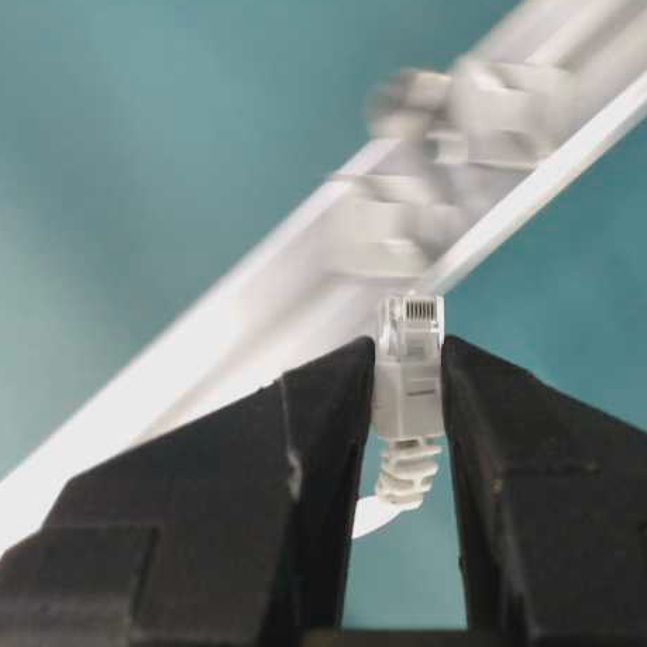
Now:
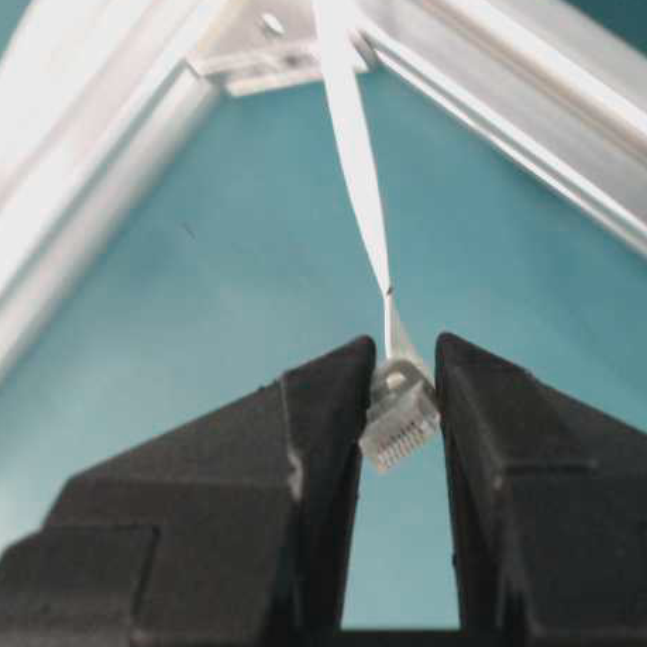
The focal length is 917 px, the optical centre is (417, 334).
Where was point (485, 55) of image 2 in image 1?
out of view
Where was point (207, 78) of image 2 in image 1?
out of view
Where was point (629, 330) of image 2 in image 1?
out of view
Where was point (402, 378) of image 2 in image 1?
moved
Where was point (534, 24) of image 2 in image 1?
out of view
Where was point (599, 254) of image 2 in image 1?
out of view
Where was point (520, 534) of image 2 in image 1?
on the gripper
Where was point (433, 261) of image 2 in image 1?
out of view
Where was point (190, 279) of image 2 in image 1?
out of view
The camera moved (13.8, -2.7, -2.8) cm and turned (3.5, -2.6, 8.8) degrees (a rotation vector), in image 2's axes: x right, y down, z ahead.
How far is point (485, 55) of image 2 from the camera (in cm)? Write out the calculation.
Match in image 1: out of view, so can't triangulate
Depth ≈ 19.1 cm
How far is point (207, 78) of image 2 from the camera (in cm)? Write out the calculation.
Match in image 1: out of view, so can't triangulate
Depth ≈ 22.4 cm
